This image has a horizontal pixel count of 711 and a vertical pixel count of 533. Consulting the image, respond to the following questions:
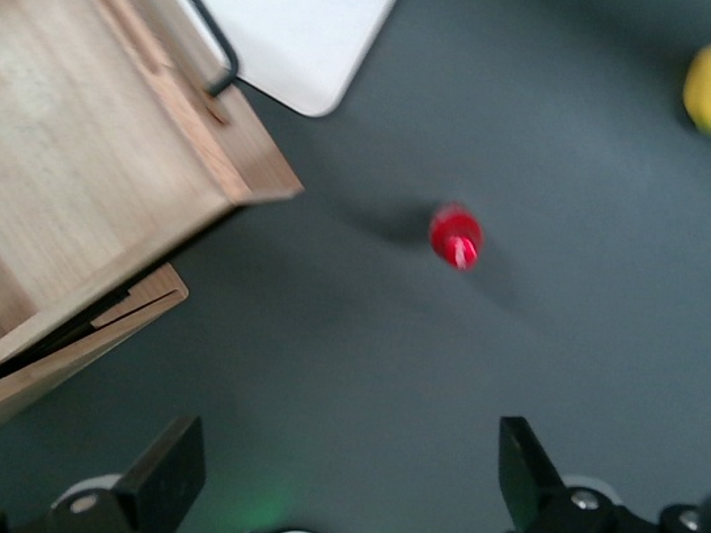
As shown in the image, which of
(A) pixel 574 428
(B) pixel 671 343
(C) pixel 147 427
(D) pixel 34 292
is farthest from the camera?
(C) pixel 147 427

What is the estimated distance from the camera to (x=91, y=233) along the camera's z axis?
38.1cm

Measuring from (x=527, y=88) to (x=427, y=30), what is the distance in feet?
0.428

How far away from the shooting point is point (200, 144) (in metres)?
0.271

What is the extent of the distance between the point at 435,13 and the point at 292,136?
21.6 cm

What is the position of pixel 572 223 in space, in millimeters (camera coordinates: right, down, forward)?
(258, -51, 585)

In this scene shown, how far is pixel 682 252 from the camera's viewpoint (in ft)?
1.884

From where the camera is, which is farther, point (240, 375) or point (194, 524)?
point (194, 524)

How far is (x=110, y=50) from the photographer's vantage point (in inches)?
13.86

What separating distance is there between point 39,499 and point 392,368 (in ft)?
1.927

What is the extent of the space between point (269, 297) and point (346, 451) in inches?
9.35

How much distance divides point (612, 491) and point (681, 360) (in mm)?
198

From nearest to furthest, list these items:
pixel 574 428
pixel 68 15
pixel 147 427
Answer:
1. pixel 68 15
2. pixel 574 428
3. pixel 147 427

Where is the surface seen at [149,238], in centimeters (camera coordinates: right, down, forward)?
(-12.0, -1.6, 29.9)

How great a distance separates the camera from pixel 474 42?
1.822 ft

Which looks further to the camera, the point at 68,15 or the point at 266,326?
the point at 266,326

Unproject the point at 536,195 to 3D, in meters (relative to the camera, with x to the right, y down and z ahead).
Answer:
(0.213, -0.084, 0.584)

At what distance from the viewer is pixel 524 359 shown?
0.632 meters

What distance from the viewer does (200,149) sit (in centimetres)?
27.1

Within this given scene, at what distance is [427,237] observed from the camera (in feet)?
2.016

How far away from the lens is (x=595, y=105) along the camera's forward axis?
21.72 inches

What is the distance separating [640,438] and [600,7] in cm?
52.5
